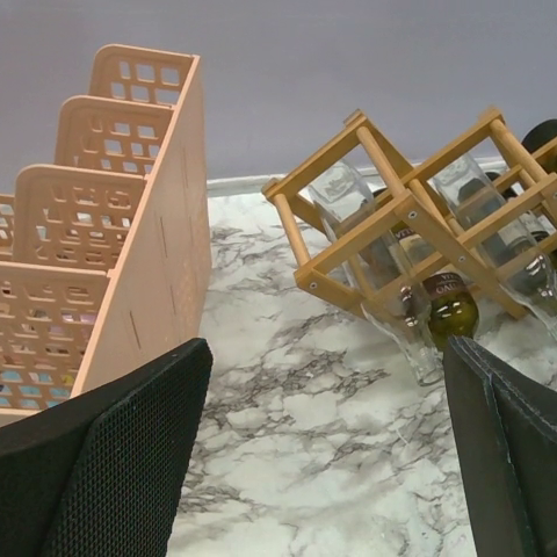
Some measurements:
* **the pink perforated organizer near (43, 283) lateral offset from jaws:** Left: 15.9 centimetres
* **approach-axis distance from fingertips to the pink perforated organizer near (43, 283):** 9.5 centimetres
